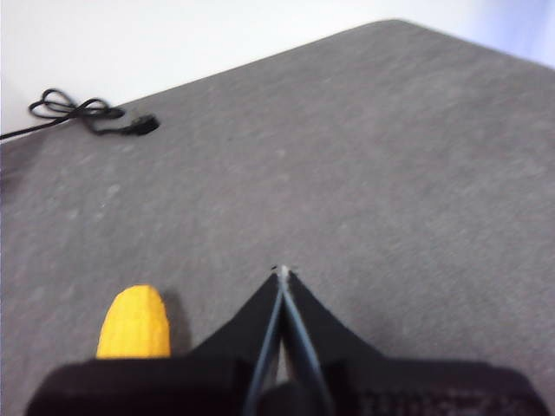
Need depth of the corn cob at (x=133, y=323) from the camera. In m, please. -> 0.238 meters
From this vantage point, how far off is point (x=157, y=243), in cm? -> 36.0 centimeters
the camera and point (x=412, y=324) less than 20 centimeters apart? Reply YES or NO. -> NO
